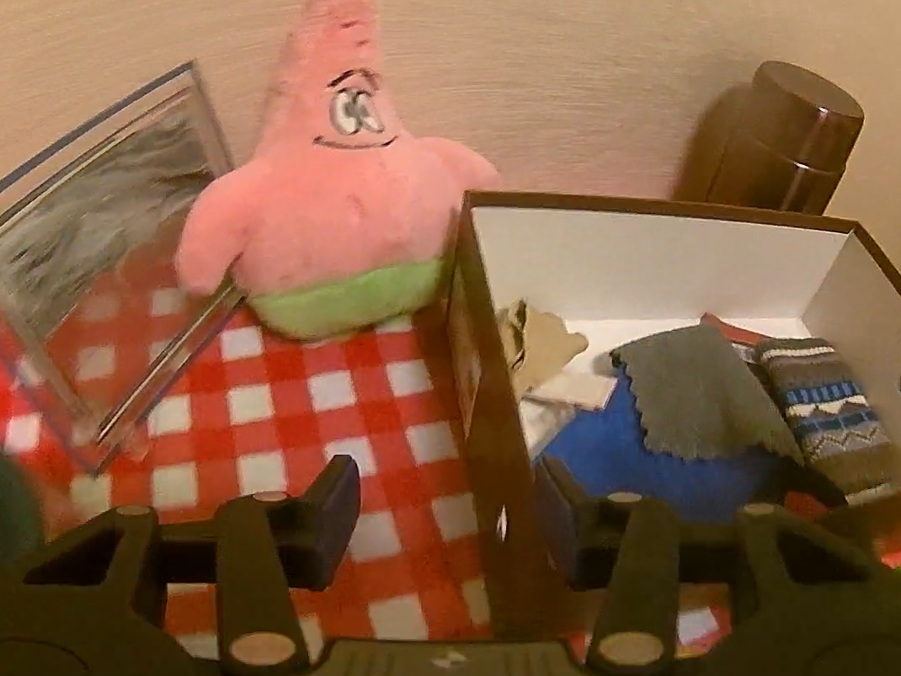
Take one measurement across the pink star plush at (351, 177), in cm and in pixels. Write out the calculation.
True span ≈ 14.1 cm
Edge pixels: (264, 129), (451, 234)
Apparent span = √((451 − 264)² + (234 − 129)²) = 214 px
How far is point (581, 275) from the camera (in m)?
0.453
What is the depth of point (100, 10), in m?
0.347
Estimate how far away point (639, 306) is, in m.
0.486
